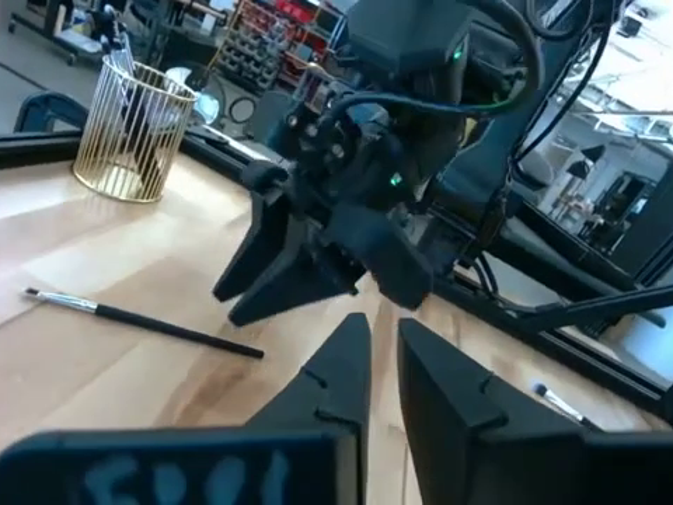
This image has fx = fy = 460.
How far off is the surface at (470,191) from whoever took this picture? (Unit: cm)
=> The distance between the lens and the surface at (470,191) is 51.2 centimeters.
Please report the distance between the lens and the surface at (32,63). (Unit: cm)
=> The z-distance from the camera to the surface at (32,63) is 301.8 centimeters.
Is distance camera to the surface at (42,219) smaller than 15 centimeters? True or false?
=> False
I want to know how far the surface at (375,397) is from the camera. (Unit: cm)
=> The surface at (375,397) sits 31.6 centimeters from the camera.
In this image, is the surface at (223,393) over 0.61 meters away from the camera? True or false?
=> False
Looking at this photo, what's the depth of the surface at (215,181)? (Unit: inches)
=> Seen from the camera, the surface at (215,181) lies at a depth of 21.0 inches.
